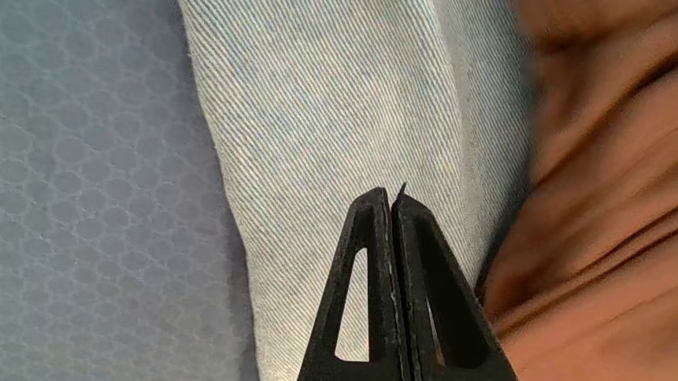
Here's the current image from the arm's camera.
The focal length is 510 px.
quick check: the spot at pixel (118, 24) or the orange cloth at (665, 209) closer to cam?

spot at pixel (118, 24)

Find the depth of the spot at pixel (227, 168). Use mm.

147

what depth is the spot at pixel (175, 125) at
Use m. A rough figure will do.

0.14

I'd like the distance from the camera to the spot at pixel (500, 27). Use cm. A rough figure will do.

16

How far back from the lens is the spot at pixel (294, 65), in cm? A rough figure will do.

14

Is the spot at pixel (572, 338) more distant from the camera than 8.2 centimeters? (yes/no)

yes

